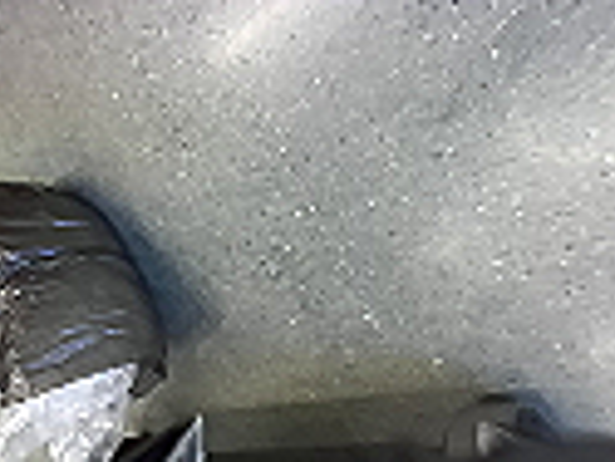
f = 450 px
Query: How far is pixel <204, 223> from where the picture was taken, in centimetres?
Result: 49.7 cm
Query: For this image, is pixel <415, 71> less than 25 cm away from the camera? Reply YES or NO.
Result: NO
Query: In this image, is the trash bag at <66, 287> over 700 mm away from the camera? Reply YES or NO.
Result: NO
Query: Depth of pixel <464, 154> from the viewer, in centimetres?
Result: 35.6 cm
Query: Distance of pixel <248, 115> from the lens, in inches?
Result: 16.7 in
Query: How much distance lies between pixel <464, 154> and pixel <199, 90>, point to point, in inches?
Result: 10.2 in
